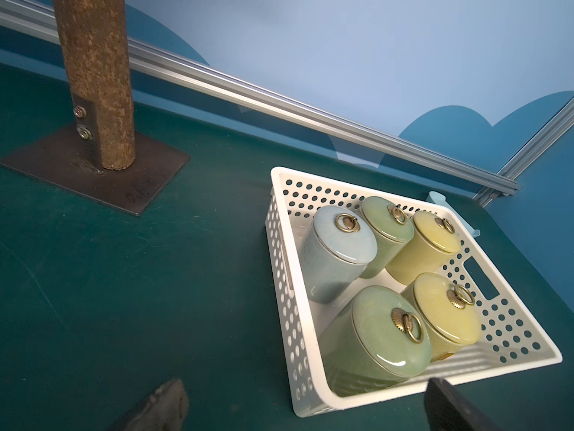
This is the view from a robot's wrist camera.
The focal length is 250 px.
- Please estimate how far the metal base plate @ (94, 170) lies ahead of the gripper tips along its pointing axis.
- around 233 millimetres
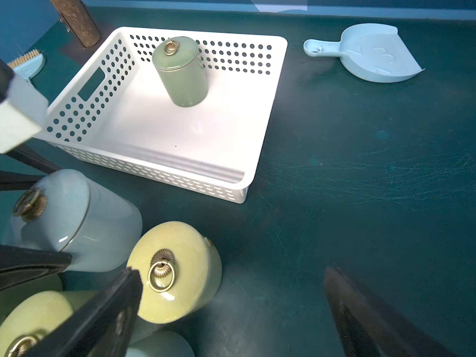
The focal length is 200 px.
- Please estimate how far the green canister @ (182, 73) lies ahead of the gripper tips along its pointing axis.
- around 302 millimetres
